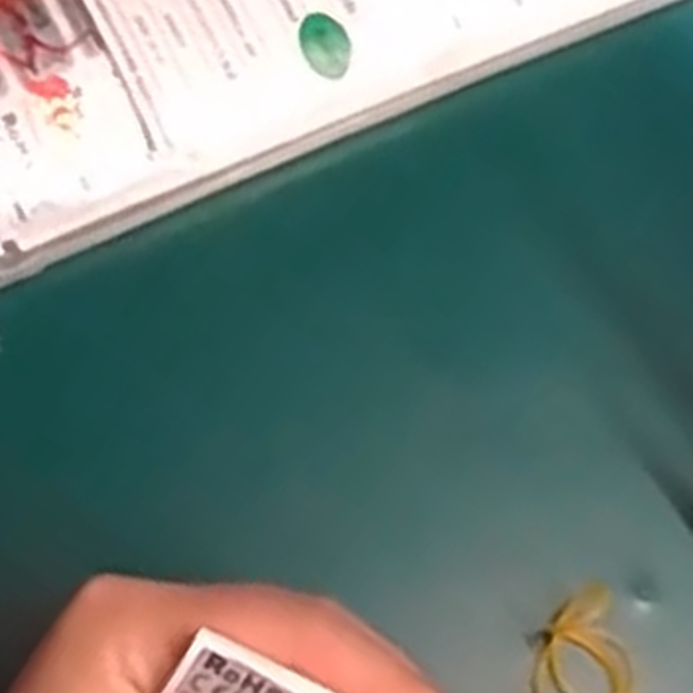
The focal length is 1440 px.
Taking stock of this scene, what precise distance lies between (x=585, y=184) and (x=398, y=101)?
2.29 inches

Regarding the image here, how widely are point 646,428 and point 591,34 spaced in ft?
0.386

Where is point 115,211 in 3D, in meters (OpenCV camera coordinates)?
(-0.063, -0.037, 0.389)

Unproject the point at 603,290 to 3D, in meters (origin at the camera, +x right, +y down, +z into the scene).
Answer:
(0.070, -0.016, 0.402)

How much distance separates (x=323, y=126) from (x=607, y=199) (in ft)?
0.269

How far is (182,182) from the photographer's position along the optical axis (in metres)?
0.392

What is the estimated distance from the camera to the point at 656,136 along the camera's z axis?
0.410 metres

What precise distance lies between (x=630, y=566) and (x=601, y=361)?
0.056 m

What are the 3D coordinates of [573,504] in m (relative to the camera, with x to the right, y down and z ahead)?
(0.060, 0.041, 0.390)

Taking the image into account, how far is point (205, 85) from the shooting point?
0.385 metres

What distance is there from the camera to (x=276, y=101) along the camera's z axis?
1.280ft

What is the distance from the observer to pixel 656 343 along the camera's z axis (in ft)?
1.285

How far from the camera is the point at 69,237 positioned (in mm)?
387

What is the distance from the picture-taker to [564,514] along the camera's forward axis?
15.39 inches

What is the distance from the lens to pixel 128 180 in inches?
15.21

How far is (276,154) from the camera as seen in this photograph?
398mm

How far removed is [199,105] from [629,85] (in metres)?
0.125

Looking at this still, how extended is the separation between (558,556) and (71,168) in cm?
16.5
